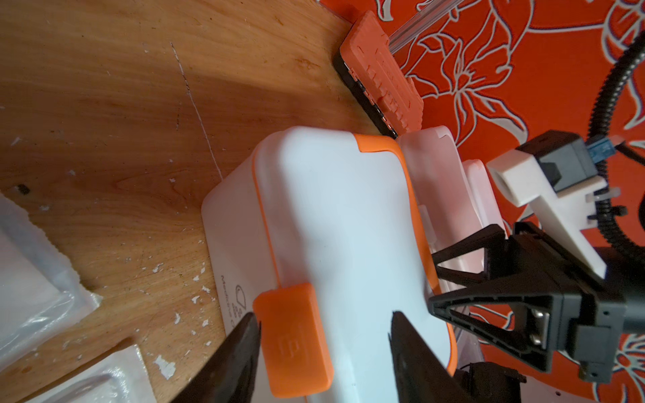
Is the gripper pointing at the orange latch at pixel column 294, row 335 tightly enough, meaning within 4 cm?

Yes.

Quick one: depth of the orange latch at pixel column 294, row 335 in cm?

~10.4 cm.

